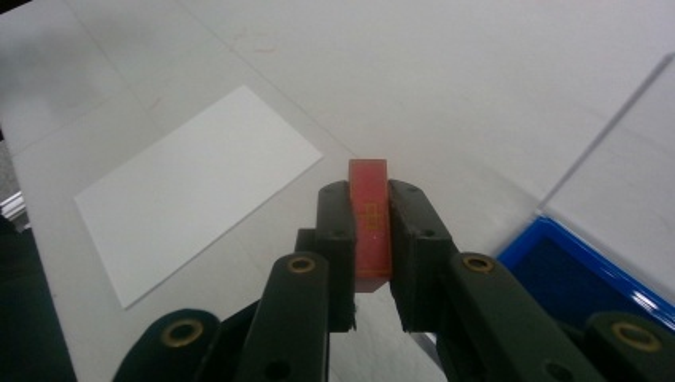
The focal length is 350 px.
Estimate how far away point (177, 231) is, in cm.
21.9
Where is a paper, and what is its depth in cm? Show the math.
Location: (163, 206)
Endpoints: (99, 253), (280, 118)
Size in pixels = √((280 - 99)² + (253 - 118)²) = 226 px
Actual size ≈ 14.9 cm
Distance from the camera = focal length · actual size / size in pixels = 350 · 14.9 / 226 = 23.1 cm
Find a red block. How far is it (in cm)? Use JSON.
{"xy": [368, 190], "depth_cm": 9.9}
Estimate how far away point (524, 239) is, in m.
0.167
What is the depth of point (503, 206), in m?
0.196
